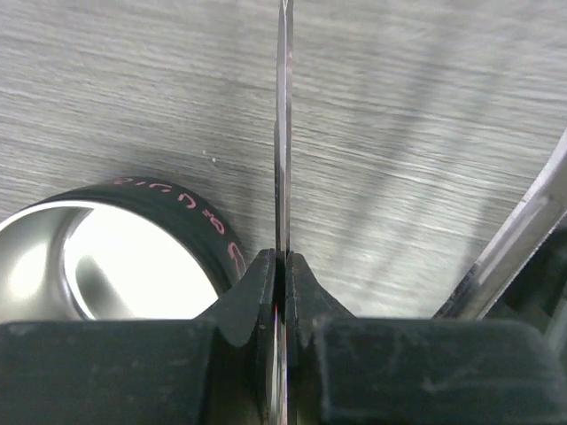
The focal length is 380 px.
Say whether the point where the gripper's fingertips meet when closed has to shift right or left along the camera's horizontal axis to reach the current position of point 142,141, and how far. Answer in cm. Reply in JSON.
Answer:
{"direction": "left", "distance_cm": 7.5}

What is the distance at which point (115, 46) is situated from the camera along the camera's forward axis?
195mm

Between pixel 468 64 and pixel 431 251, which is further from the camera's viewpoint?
pixel 431 251

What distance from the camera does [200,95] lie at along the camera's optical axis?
199mm

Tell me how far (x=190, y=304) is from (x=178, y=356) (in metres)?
0.201

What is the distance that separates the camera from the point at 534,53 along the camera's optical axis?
0.182m

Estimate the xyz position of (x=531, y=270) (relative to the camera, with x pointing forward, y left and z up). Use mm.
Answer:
(187, -123, -29)

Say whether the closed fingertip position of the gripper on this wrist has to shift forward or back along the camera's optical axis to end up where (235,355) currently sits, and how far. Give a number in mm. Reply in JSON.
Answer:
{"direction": "back", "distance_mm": 106}

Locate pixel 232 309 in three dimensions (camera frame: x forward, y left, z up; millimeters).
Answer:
(89, 12, -23)

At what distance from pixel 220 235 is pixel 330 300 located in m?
0.098

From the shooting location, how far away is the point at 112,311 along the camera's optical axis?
0.743ft

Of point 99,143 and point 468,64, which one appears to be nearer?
point 468,64

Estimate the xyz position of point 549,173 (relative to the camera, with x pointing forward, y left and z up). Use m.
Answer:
(0.191, -0.134, 0.019)

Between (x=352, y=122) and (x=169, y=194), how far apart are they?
9.8 cm

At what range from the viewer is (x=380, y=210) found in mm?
207

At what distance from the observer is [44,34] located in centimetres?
19.6

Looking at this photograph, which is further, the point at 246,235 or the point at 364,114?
the point at 246,235

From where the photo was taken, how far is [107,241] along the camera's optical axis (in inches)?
8.40

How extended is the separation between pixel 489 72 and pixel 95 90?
0.201 meters

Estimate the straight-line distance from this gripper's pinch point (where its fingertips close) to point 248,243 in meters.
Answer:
0.070

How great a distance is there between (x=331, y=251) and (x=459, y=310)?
0.076 m

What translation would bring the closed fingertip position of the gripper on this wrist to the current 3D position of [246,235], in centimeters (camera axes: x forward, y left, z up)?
(6.7, 1.9, 0.6)

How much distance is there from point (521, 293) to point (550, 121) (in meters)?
0.087

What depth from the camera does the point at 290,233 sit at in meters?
0.214

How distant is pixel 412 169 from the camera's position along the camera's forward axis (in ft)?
0.657
